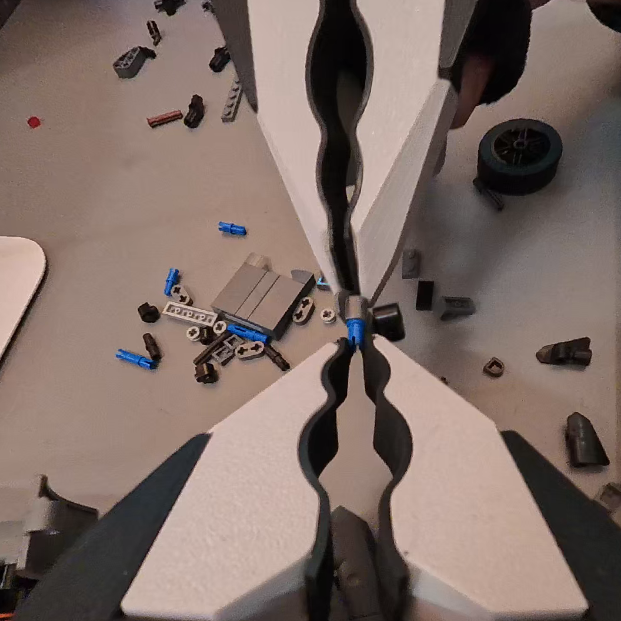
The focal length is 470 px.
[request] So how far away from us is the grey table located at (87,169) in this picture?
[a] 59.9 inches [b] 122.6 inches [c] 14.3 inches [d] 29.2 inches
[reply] [c]
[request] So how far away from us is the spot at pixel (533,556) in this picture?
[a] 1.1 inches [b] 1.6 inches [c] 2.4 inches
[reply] [c]
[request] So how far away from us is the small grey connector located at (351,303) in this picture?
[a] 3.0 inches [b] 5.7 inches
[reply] [b]
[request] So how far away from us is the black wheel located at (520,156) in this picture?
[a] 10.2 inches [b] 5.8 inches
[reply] [a]
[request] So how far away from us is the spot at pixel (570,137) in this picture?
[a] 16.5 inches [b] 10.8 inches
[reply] [b]
